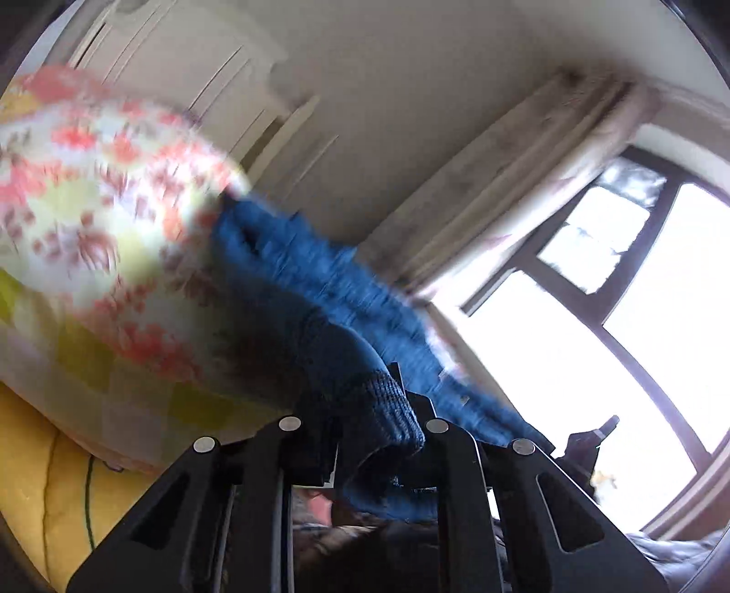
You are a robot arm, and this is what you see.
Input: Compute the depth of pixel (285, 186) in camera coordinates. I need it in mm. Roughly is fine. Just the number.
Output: 1289
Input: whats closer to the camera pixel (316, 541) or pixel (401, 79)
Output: pixel (316, 541)
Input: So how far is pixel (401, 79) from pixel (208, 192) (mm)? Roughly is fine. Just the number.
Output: 1272
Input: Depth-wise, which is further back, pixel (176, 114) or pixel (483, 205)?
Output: pixel (483, 205)
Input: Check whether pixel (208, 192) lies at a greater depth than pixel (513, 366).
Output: no
